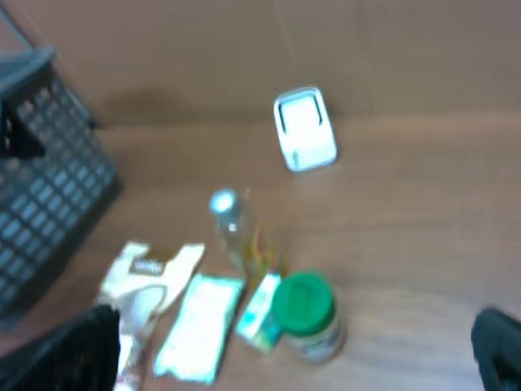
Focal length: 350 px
[INFO] the scanner at (305, 129) measured width: 9.3 cm.
[INFO] the scanner at (305, 129) or the jar at (307, 310) farther away: The scanner.
[INFO] max dimension of the scanner at (305, 129): 14.7 cm.
